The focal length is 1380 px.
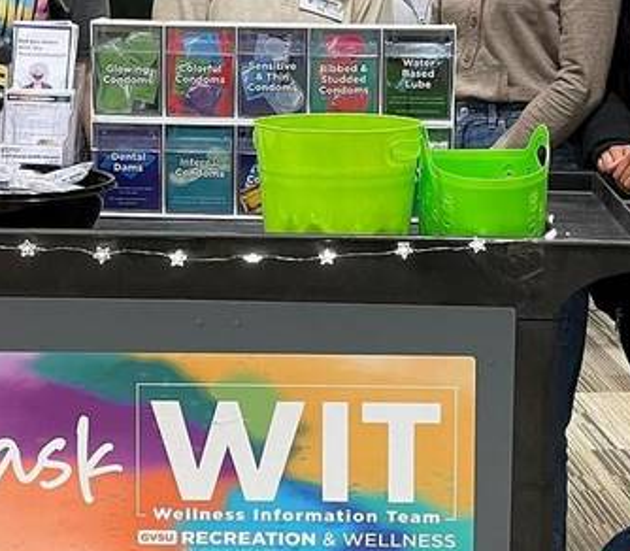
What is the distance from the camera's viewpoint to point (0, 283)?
1.76 metres

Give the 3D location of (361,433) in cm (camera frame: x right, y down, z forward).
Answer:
(6, 20, 180)

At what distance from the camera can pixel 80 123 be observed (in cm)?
227

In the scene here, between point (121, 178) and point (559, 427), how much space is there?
91cm

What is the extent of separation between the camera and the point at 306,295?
5.76 ft

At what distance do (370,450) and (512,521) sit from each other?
0.69 ft

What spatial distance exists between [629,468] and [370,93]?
1.88 metres

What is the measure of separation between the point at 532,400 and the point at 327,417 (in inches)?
10.5

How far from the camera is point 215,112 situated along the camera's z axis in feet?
6.84

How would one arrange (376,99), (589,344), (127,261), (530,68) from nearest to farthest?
(127,261)
(376,99)
(530,68)
(589,344)

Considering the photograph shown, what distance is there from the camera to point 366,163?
1.78m

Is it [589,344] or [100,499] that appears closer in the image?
[100,499]

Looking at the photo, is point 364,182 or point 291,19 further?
point 291,19

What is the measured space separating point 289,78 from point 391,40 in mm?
167

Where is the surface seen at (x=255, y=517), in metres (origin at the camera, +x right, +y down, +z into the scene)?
(-0.08, 0.31, 1.82)

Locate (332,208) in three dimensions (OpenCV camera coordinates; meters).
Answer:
(0.02, -0.09, 1.79)

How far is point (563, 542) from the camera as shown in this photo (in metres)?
2.88

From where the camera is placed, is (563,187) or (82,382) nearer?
(82,382)

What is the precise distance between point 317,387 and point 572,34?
0.94 metres

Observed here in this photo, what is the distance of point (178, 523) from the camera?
1.83 meters

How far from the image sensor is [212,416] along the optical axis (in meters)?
1.79

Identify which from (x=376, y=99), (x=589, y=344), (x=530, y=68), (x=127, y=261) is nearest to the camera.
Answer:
(x=127, y=261)

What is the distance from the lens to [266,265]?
1.75 m
